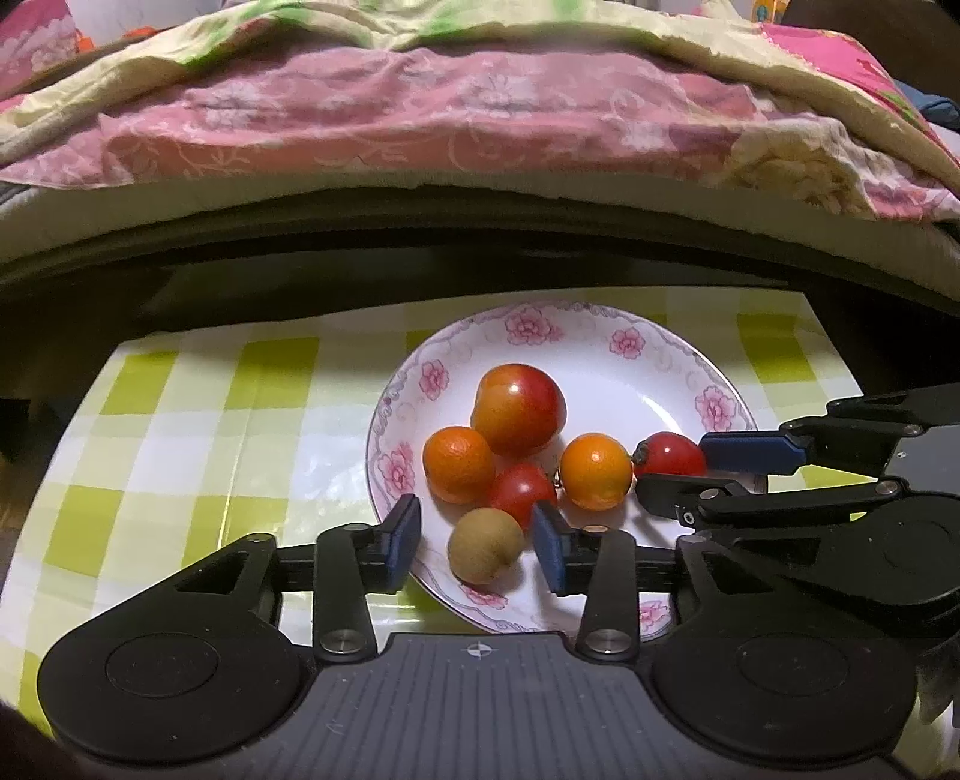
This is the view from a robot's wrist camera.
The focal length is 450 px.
1. Tell me how far into the scene the large red fruit at 518,407 sits, measured from the camera.
Roughly 19.0 centimeters.
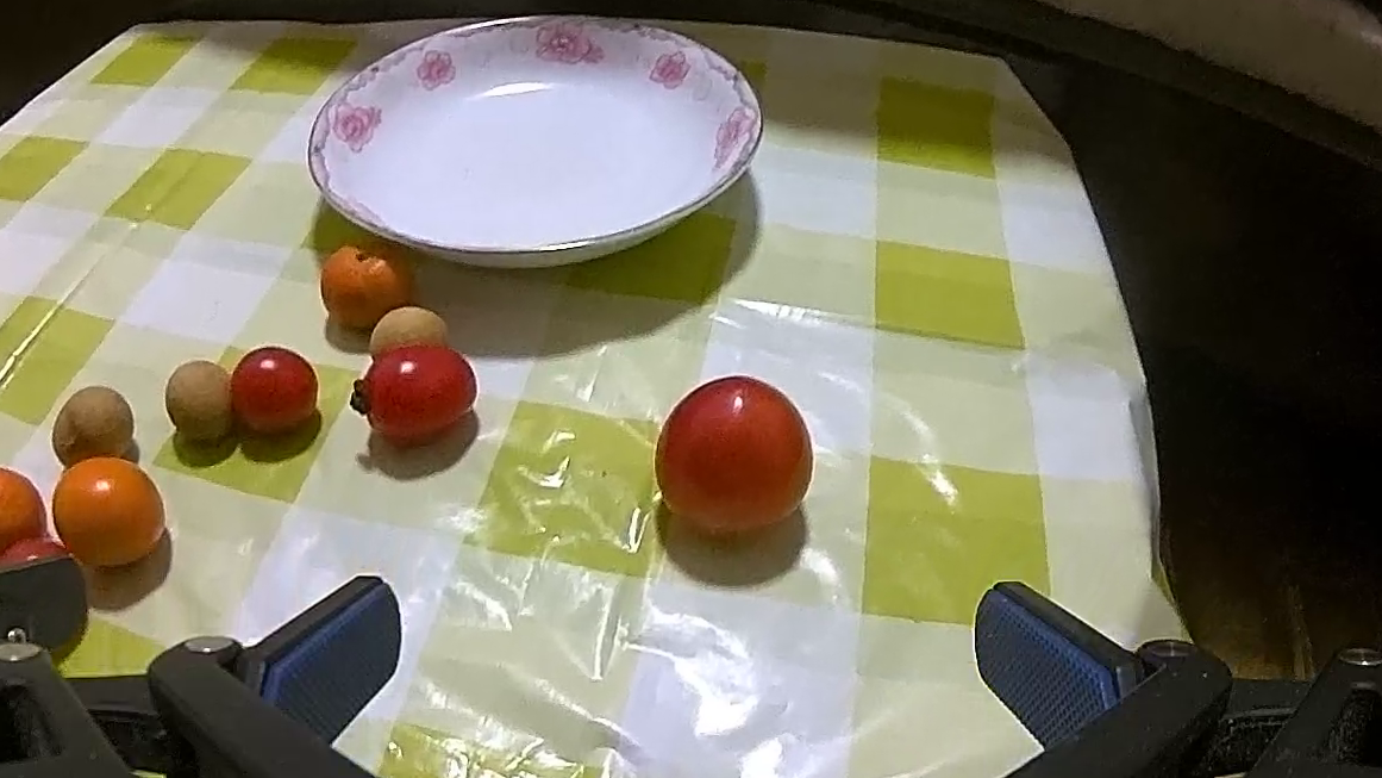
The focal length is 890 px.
2. Tell me how far into the scene the large tomato at 737,450 sits, measured from the camera.
Roughly 22.8 centimeters.
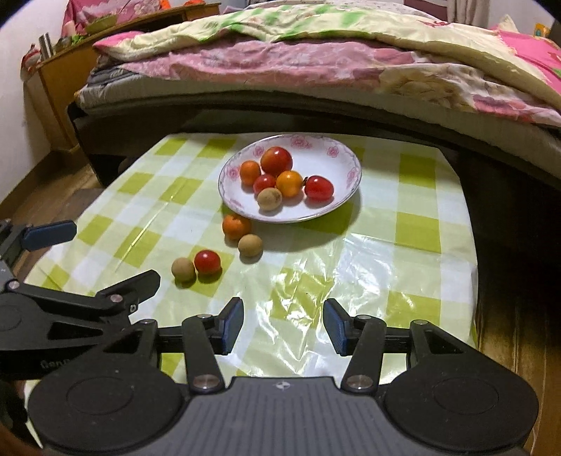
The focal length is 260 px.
3. Tell me how far into the scene the tangerine at 236,225 sits, measured from the camera.
Roughly 28.6 centimeters.
